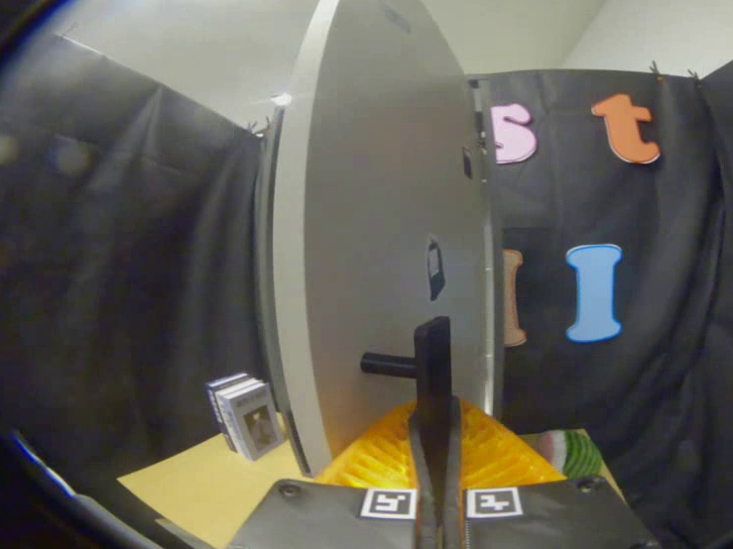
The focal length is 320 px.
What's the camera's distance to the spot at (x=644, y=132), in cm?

54.8 cm

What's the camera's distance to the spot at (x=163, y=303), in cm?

88.1 cm

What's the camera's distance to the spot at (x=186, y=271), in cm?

97.4 cm

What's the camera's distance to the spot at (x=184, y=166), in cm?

95.0 cm

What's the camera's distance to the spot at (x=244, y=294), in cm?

118.0 cm

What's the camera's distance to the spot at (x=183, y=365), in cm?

90.2 cm

